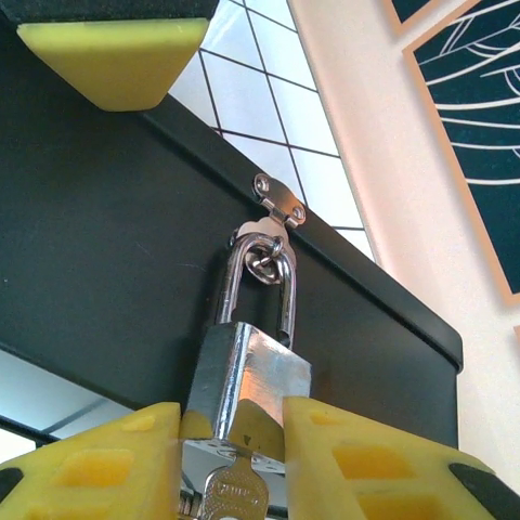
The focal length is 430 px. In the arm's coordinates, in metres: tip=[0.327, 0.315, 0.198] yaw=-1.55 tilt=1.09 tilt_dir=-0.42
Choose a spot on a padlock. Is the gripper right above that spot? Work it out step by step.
Padlock: pixel (246, 373)
Where the gripper would land: (230, 422)
Gap right in the picture ≈ -0.005 m (measured parallel to the ground, though from here the point appears right of the landing spot)
Gap up in the picture ≈ 0.008 m
Picture right, in the arm's axes = (cos(yaw), sin(yaw)) = (cos(-1.55), sin(-1.55)) = (0.021, -1.000)
Picture up, in the arm's axes = (-sin(yaw), cos(yaw)) = (1.000, 0.021)
Move = gap right × picture right + gap up × picture up = -0.005 × (0.021, -1.000) + 0.008 × (1.000, 0.021) = (0.008, 0.005) m
Goal = tip + move = (0.327, 0.315) + (0.008, 0.005) = (0.335, 0.320) m
Distance to move = √(0.008² + 0.005²) = 0.009 m
Lined up (within 0.02 m)? 0.009 < 0.02, so yes
